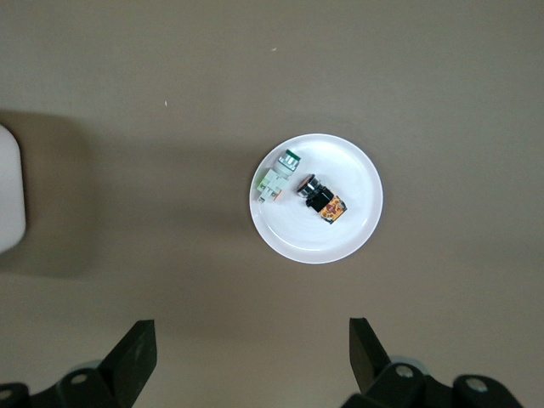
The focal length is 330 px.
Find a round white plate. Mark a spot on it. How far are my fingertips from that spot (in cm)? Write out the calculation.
Where the fingertips would meet: pixel (252, 325), depth ~ 16.4 cm
Round white plate: pixel (290, 225), depth ~ 48.2 cm
Forward = object depth - fingertip depth = 48.2 - 16.4 = 31.8 cm
Right of the fingertips ~ 3.5 cm
Down from the fingertips ~ -3.0 cm
Straight-line distance = sqrt(forward**2 + right**2 + down**2) = sqrt(31.8**2 + 3.5**2 + (-3.0)**2) = 32.1 cm
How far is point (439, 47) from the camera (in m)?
0.42
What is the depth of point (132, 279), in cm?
52.0
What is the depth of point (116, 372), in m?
0.11
